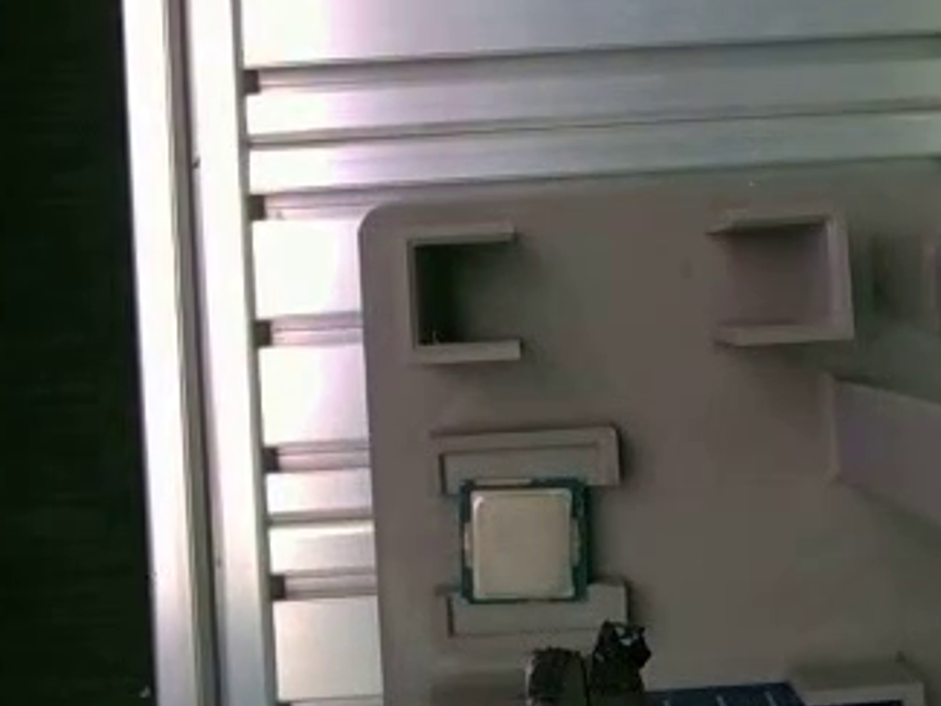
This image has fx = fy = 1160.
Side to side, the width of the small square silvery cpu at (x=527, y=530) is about 4 centimetres.
